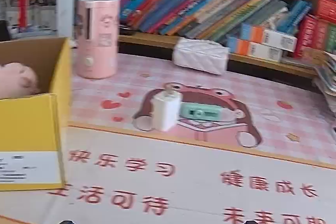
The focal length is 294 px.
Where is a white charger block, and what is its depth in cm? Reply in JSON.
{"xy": [166, 110], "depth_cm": 41.8}
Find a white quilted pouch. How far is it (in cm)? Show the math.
Location: (199, 55)
Endpoints: (173, 48), (227, 61)
Apparent size = sqrt((227 - 173)**2 + (61 - 48)**2) = 56 px
Actual size ~ 12.6 cm
Depth = focal length * actual size / apparent size = 294 * 12.6 / 56 = 66.2 cm
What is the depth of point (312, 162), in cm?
41.5
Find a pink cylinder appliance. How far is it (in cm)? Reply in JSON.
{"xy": [97, 38], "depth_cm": 52.4}
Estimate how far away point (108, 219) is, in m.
0.29
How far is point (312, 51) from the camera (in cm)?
73.1
